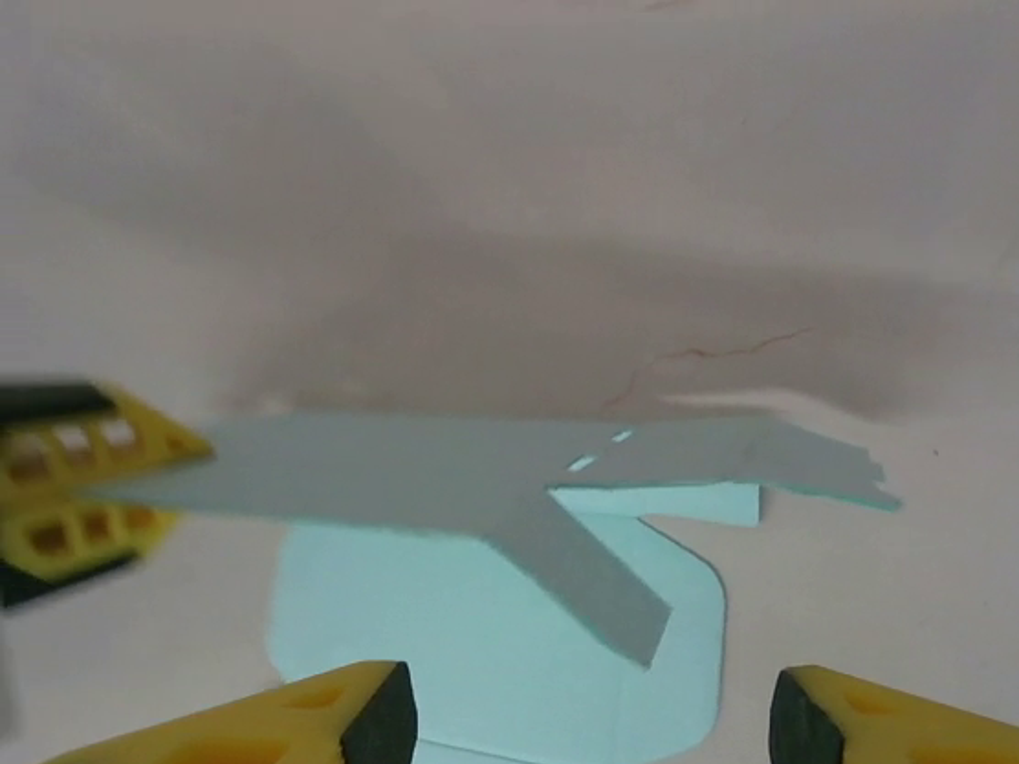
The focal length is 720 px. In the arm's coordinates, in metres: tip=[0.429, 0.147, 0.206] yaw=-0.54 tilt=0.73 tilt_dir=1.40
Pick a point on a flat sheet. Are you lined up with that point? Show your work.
Flat sheet: at (459, 642)
Going straight down, the gripper lands at: (745, 629)
Gap right in the image ≈ -0.121 m
Gap up in the image ≈ -0.007 m
Image right, in the arm's axes = (cos(yaw), sin(yaw)) = (cos(-0.54), sin(-0.54)) = (0.858, -0.514)
Image up, in the arm's axes = (-sin(yaw), cos(yaw)) = (0.514, 0.858)
Move = gap right × image right + gap up × image up = -0.121 × (0.858, -0.514) + (-0.007) × (0.514, 0.858) = (-0.107, 0.056) m
New position = tip + move = (0.429, 0.147) + (-0.107, 0.056) = (0.322, 0.203) m
Distance to move = √((-0.107)² + 0.056²) = 0.121 m
Lined up (within 0.02 m)? 0.121 ≥ 0.02, so no
